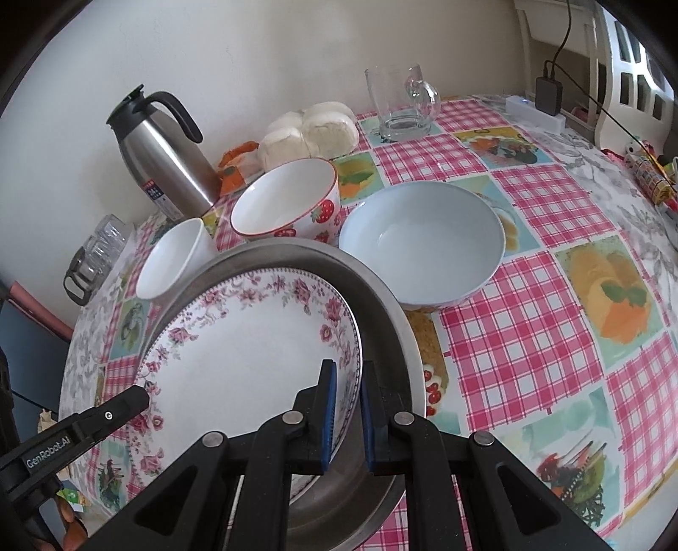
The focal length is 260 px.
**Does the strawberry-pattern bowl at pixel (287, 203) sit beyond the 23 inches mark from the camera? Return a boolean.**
false

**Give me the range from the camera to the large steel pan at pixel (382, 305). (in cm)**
13.2 centimetres

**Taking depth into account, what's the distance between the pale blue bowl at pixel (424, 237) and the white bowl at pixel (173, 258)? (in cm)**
30.4 centimetres

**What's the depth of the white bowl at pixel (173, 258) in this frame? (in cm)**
28.9 centimetres

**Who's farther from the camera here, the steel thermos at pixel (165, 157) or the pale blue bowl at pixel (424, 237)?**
the steel thermos

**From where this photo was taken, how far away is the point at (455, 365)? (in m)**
0.163 metres

